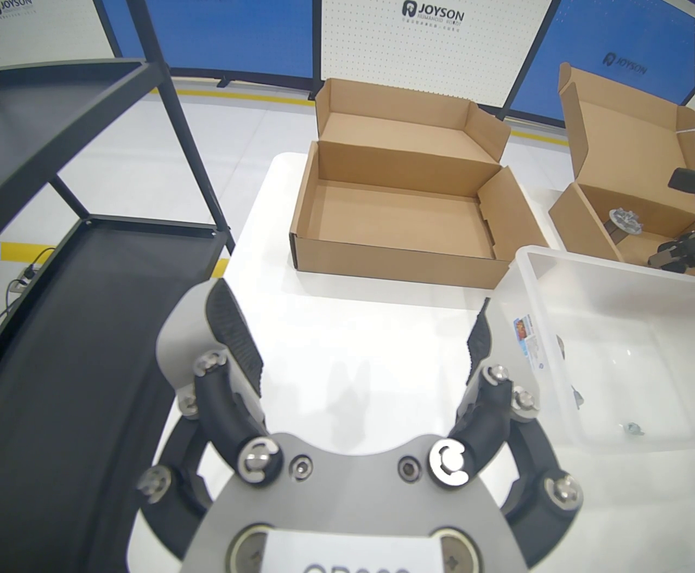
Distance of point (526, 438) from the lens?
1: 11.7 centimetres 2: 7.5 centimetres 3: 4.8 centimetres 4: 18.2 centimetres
2: 7.5 centimetres
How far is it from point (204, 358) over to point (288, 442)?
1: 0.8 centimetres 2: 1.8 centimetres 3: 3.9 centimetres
3: 3.9 centimetres
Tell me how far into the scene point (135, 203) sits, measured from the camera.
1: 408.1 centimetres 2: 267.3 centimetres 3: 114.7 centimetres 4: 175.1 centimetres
3: 114.7 centimetres
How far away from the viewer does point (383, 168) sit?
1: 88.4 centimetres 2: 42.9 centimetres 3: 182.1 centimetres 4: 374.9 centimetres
2: 42.9 centimetres
